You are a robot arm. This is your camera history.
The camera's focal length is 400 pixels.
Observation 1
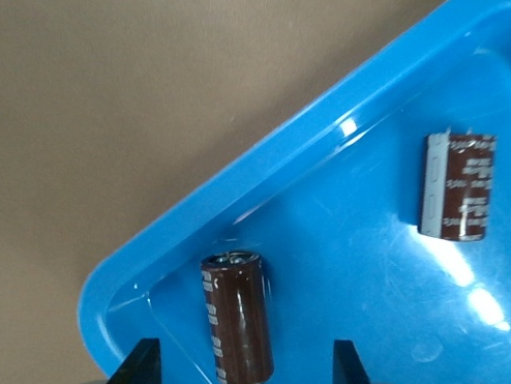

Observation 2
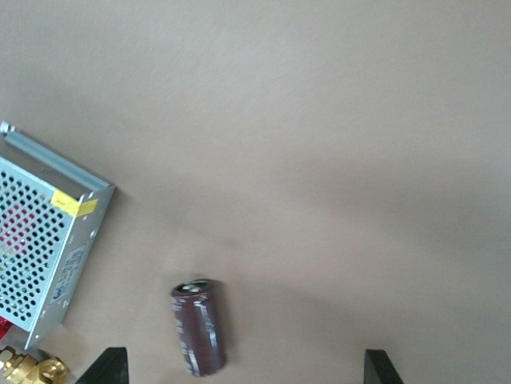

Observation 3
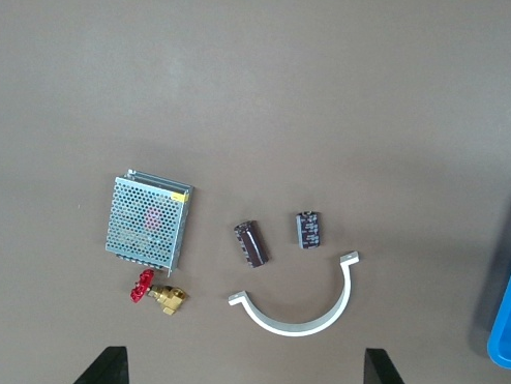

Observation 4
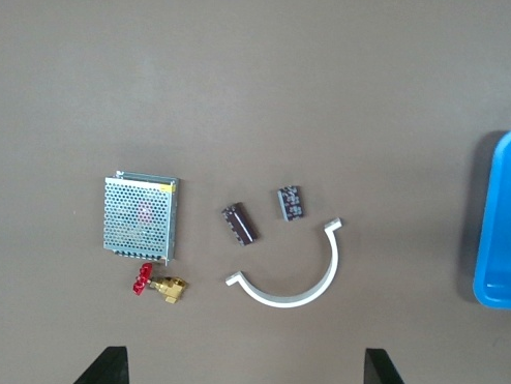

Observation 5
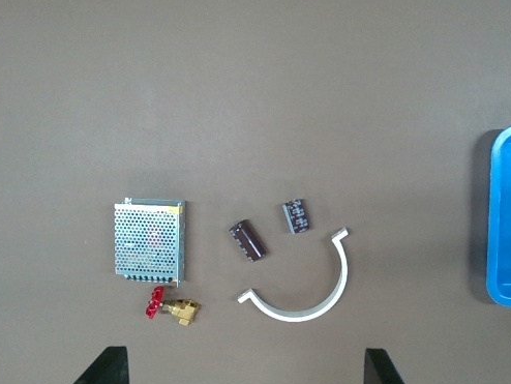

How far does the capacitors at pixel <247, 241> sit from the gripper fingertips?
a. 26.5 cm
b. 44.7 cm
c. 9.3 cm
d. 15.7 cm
b. 44.7 cm
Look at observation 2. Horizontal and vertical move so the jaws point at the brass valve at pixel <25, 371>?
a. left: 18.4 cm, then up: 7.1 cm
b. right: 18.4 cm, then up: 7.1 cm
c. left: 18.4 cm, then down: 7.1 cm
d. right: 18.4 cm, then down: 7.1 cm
c. left: 18.4 cm, then down: 7.1 cm
